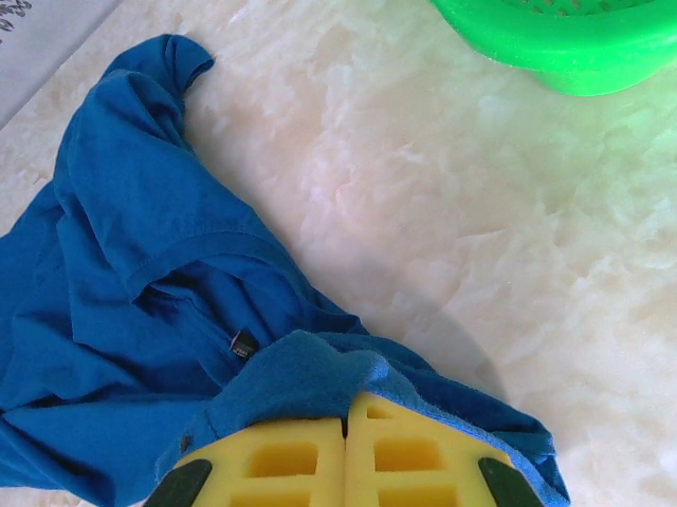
proximity winner the spot at pixel 568,401 vs the t-shirt located at 136,212:
The spot at pixel 568,401.
the spot at pixel 262,179 camera depth:
29 cm.
farther-by the spot at pixel 109,473 vs the spot at pixel 500,166:
7 cm.
the spot at pixel 248,157-the spot at pixel 637,204 closer to camera:
The spot at pixel 637,204.
the spot at pixel 114,239 depth from viewpoint:
29 cm.
